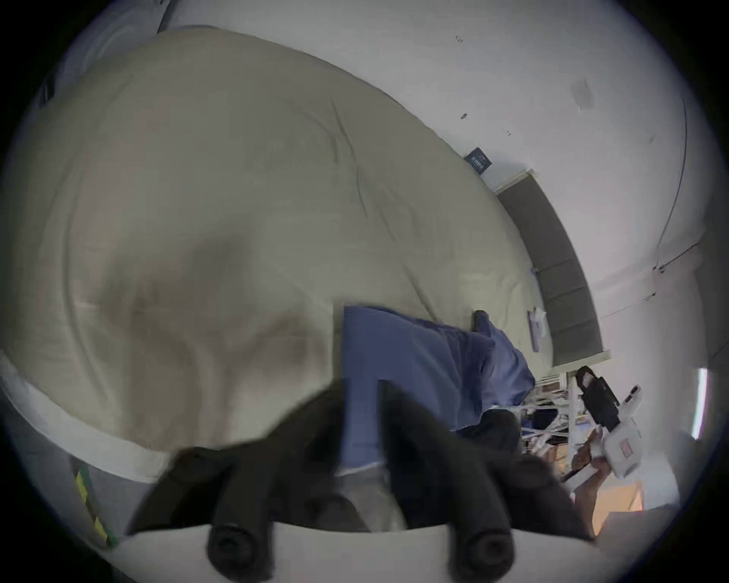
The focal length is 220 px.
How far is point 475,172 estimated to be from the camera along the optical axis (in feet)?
3.423

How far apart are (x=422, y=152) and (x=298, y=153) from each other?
1.480 ft

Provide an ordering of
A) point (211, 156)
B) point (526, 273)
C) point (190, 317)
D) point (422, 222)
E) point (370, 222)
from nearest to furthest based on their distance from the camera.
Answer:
point (190, 317) → point (211, 156) → point (370, 222) → point (422, 222) → point (526, 273)

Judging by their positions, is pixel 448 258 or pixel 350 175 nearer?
pixel 350 175

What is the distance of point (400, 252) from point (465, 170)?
89.1 centimetres

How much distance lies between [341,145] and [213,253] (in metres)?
0.251

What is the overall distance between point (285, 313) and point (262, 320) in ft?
0.062

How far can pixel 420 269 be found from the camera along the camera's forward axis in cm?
28.1

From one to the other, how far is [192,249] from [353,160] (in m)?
0.249

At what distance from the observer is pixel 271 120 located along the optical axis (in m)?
0.211

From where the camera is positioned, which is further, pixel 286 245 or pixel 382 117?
pixel 382 117

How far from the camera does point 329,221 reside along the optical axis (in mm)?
213

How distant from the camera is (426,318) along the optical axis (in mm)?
255

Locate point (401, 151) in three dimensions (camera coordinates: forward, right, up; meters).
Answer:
(0.413, 0.083, 0.316)

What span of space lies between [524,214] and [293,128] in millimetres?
1325

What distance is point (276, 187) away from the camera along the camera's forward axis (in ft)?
0.613

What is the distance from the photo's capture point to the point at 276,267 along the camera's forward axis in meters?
0.165

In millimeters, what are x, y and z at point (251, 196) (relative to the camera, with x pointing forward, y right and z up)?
(169, -104, 89)

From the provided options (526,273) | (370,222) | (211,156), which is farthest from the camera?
(526,273)

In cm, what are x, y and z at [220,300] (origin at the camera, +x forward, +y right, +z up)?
(13.1, -10.2, -0.6)

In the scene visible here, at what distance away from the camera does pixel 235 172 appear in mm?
164

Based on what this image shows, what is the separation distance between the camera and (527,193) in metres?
0.998

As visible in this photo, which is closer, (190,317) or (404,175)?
(190,317)
